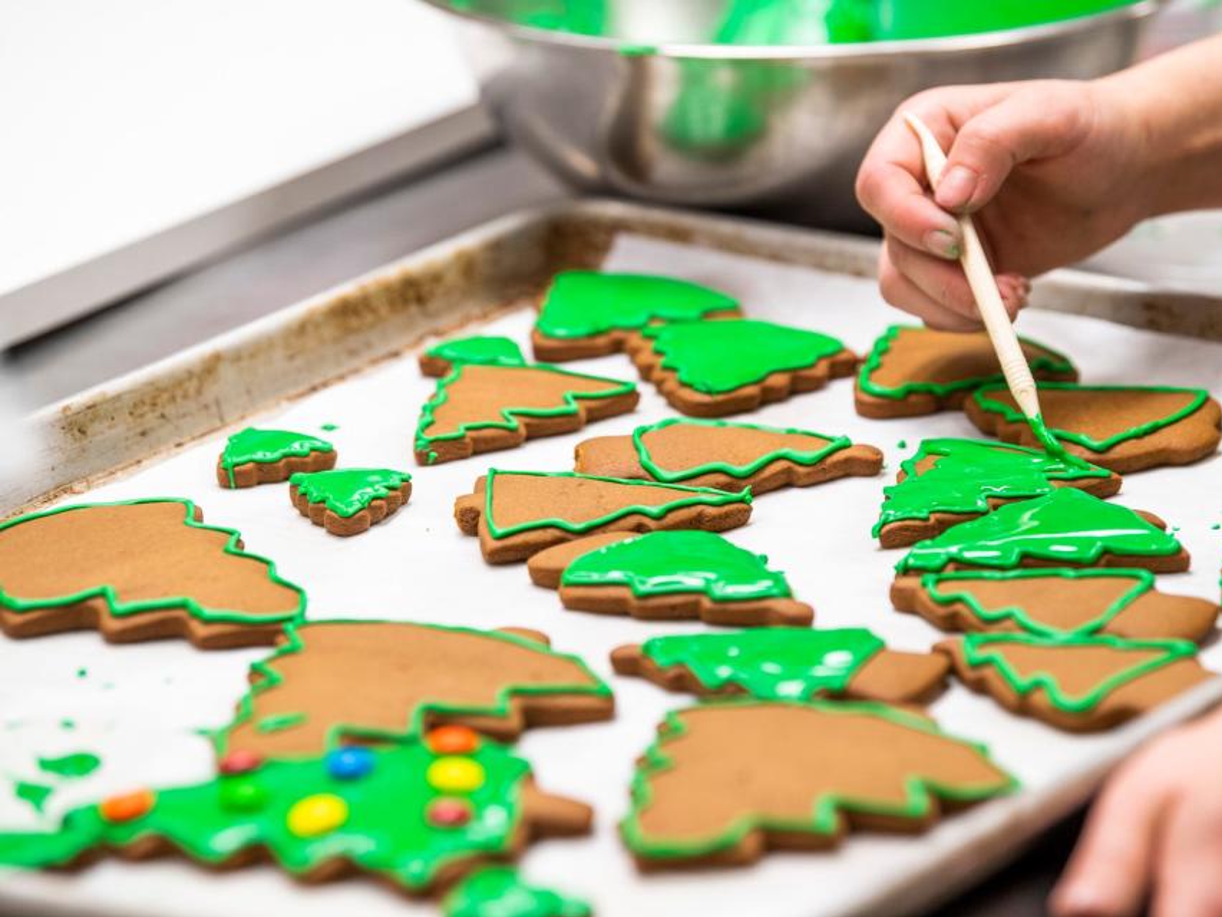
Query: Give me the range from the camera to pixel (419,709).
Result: 622 millimeters
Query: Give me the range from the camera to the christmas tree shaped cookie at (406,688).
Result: 632 millimeters
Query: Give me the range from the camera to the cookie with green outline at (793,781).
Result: 585 millimeters
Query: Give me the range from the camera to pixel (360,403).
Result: 818 millimeters
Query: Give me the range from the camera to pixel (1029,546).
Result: 692 millimeters
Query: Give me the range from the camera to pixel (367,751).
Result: 603 millimeters
